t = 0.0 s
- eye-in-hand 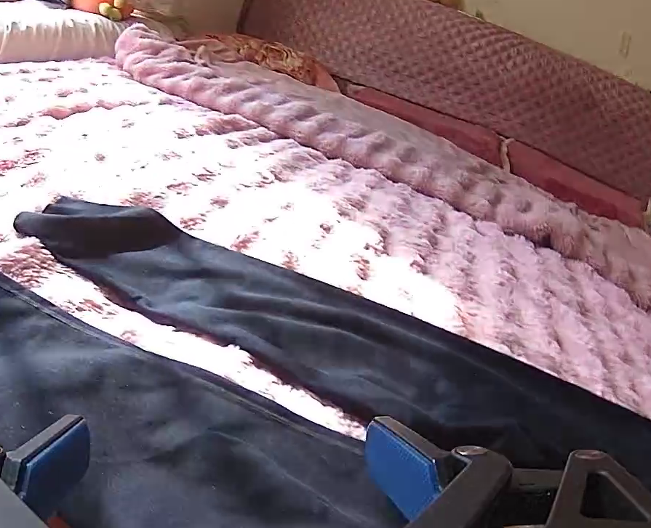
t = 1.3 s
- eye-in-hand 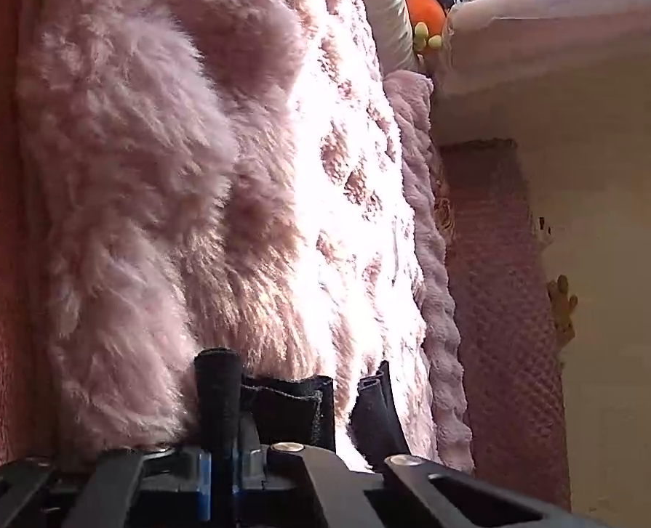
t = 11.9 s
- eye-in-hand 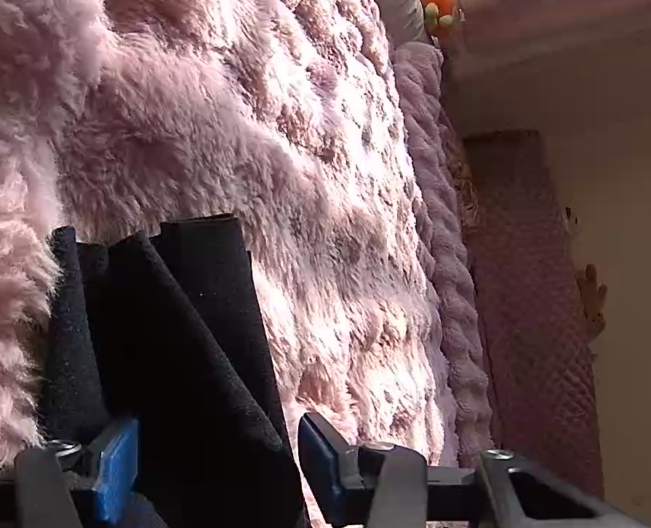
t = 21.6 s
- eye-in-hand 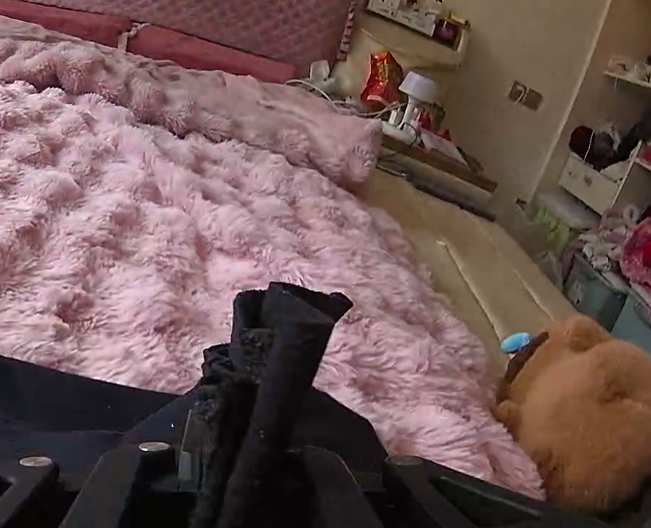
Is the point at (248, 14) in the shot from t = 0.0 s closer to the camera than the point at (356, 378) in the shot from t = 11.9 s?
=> No.
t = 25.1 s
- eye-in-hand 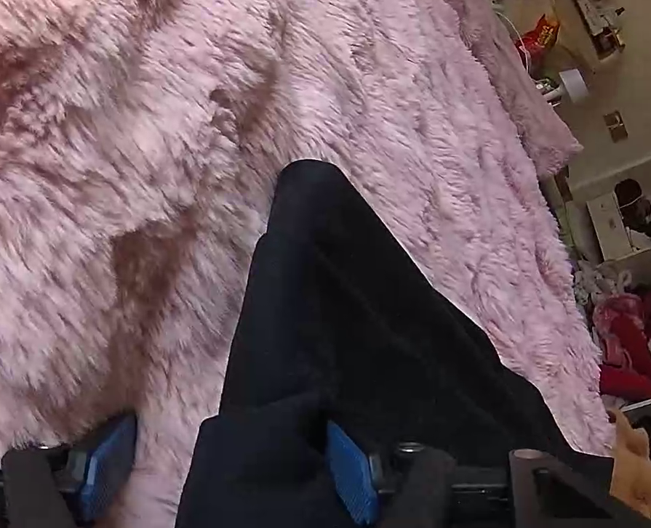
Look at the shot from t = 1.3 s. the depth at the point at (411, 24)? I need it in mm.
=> 1481 mm.
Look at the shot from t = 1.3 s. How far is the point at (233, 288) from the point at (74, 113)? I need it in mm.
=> 65 mm.
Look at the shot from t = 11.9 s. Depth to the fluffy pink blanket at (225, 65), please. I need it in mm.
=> 240 mm.
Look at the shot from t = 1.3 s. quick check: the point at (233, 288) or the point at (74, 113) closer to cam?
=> The point at (74, 113).
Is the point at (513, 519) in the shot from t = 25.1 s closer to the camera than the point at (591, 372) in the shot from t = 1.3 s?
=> Yes.
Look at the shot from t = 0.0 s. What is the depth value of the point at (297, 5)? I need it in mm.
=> 2301 mm.
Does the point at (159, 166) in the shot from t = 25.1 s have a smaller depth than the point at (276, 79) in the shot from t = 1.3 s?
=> Yes.
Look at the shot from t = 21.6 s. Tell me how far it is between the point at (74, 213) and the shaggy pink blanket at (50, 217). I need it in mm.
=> 28 mm.
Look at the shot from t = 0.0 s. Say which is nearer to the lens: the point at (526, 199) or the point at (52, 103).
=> The point at (52, 103).
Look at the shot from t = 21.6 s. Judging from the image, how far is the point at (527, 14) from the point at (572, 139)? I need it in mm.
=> 676 mm.
